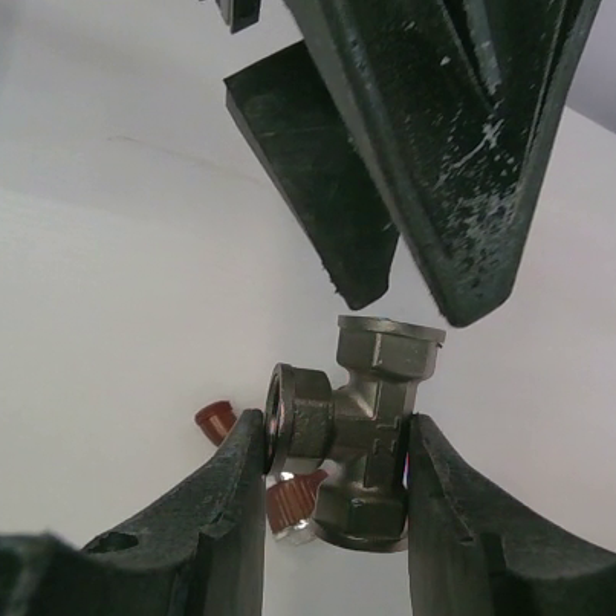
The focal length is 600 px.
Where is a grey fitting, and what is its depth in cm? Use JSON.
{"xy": [353, 424], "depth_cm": 13.5}
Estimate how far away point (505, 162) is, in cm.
10.1
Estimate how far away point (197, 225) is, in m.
0.350
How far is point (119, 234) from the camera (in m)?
0.324
